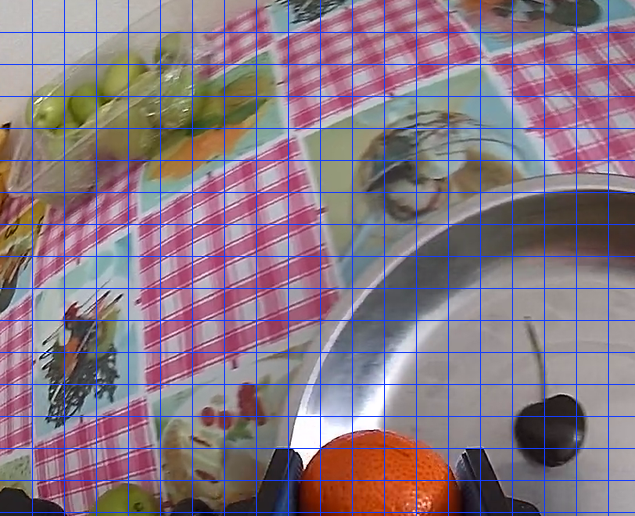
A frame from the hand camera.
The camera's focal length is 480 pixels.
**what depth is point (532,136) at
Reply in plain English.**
Depth: 228 mm.

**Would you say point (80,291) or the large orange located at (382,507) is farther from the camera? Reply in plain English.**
Point (80,291) is farther.

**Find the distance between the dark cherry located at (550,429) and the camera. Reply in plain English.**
147 mm or so.

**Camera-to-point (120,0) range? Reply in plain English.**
The camera is 372 mm from point (120,0).

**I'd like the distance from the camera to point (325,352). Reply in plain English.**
184 mm, roughly.

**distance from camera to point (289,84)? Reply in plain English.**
Close to 321 mm.

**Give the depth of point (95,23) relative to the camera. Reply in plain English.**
I'd say 383 mm.

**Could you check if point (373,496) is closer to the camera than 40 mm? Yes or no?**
no

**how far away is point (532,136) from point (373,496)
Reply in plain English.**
Just about 205 mm.

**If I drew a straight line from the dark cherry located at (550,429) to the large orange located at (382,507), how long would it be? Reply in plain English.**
Straight line: 89 mm.

